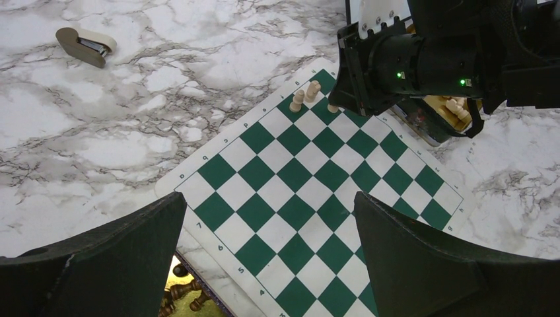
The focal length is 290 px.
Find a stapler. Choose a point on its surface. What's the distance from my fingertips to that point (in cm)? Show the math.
Where the fingertips would meet: pixel (268, 198), depth ≈ 14.9 cm
Stapler: pixel (86, 44), depth ≈ 38.2 cm
Ahead = object depth - fingertip depth = 38.2 - 14.9 = 23.3 cm
Right of the fingertips ≈ -25.8 cm
Down from the fingertips ≈ -17.7 cm
Straight-line distance = sqrt(ahead^2 + right^2 + down^2) = sqrt(23.3^2 + (-25.8)^2 + (-17.7)^2) = 39.0 cm
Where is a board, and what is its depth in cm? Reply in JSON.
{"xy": [271, 181], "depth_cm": 38.4}
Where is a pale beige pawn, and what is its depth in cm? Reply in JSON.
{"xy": [300, 95], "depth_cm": 40.2}
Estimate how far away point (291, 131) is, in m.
0.416
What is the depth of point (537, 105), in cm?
18.9
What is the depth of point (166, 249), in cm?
12.4
